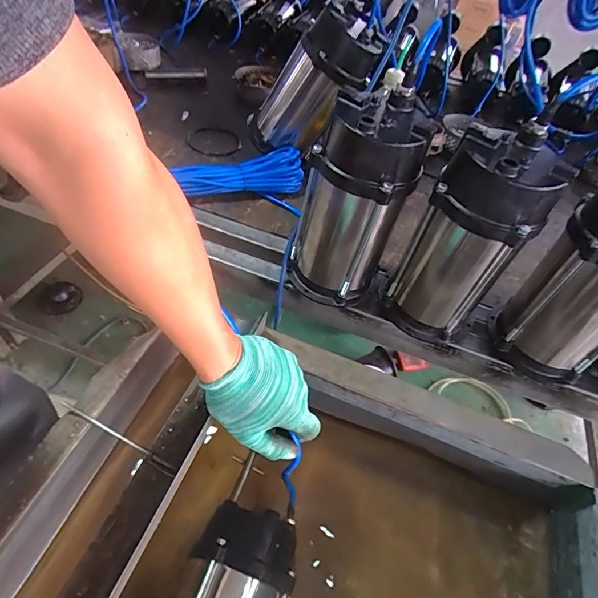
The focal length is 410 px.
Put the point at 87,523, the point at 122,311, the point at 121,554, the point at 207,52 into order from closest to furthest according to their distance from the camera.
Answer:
the point at 121,554
the point at 87,523
the point at 207,52
the point at 122,311

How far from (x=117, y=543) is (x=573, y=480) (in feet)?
1.610

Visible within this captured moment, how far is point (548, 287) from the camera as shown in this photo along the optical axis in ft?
1.617

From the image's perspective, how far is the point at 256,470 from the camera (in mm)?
562

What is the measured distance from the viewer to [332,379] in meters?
0.511

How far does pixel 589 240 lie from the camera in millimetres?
426

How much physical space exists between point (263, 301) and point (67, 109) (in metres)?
0.447

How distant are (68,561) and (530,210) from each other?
649mm

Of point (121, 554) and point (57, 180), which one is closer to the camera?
point (57, 180)

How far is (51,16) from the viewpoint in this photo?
202mm

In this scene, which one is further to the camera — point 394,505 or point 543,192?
point 394,505

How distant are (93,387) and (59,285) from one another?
1.182 meters

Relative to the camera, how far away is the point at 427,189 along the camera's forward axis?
0.789m

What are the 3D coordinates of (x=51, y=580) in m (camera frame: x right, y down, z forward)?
(-0.285, 0.323, 0.468)

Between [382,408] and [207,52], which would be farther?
[207,52]

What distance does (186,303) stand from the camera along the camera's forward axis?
0.333 metres

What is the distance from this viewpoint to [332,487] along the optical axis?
0.559m

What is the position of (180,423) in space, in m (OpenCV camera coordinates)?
(-0.131, 0.138, 0.453)

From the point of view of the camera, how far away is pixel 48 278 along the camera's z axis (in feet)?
4.851

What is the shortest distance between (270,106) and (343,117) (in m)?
0.366

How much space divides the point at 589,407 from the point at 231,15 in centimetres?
120.3

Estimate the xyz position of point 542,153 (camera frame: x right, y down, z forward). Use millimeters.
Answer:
(257, -153, 430)

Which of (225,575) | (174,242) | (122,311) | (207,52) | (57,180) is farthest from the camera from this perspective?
(122,311)
